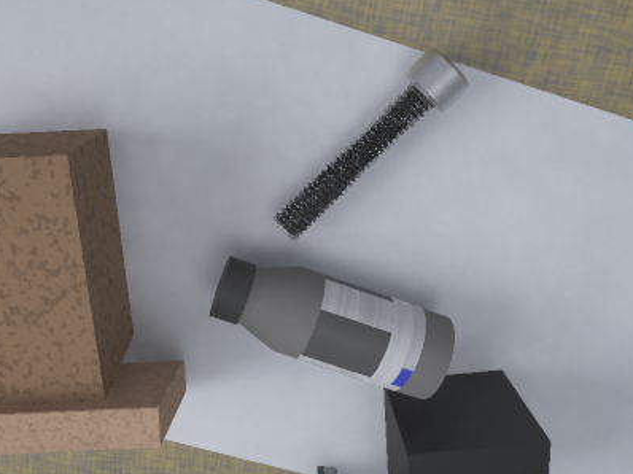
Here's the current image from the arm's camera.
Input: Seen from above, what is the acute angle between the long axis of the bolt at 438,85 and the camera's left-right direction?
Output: 44°
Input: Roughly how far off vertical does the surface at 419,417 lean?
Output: 0°
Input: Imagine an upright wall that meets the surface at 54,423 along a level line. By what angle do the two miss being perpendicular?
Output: 15°
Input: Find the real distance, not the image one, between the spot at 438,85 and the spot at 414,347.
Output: 11.6 centimetres
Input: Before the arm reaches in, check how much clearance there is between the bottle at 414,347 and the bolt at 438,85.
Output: 1.2 centimetres
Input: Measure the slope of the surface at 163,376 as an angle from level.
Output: 75°
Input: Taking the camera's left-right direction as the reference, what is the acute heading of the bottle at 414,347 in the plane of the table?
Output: 22°
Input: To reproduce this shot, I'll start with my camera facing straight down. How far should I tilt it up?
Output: 19°
